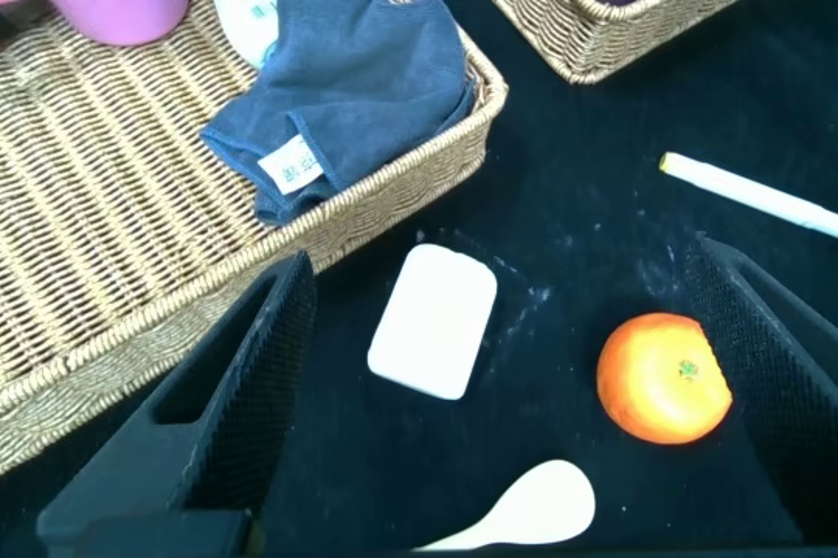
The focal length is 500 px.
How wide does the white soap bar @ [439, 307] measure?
0.058 meters

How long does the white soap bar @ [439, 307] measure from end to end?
0.083 meters

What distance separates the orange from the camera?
0.267 meters

